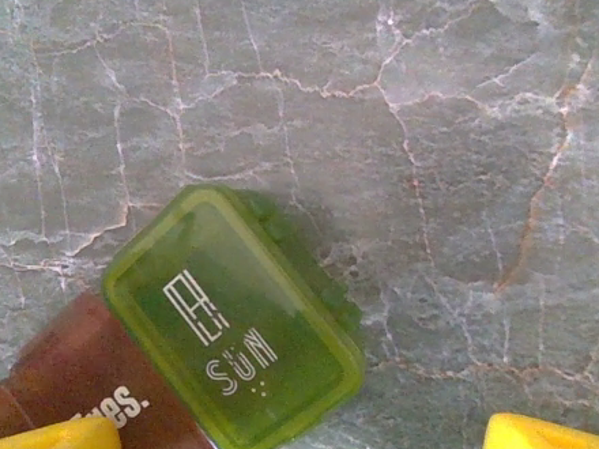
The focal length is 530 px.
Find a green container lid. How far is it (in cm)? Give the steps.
Pixel: (234, 312)
Opposite edges: (161, 212), (319, 419)
Apparent size = sqrt((319 - 161)^2 + (419 - 212)^2) = 260 px
Actual size ≈ 4.0 cm
Depth = focal length * actual size / apparent size = 530 * 4.0 / 260 = 8.2 cm
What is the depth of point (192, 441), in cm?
8.8
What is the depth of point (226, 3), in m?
0.103
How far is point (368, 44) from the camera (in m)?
0.097
